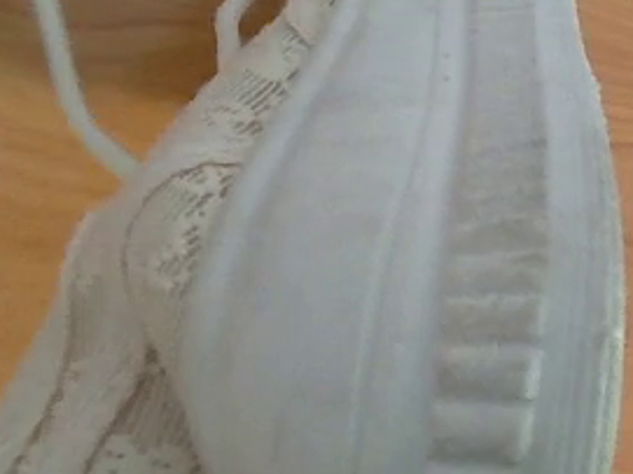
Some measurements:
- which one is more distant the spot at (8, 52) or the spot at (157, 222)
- the spot at (8, 52)
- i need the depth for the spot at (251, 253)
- 8.5 centimetres
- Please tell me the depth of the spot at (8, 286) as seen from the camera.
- 22.8 centimetres
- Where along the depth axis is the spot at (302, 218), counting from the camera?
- 8.4 centimetres
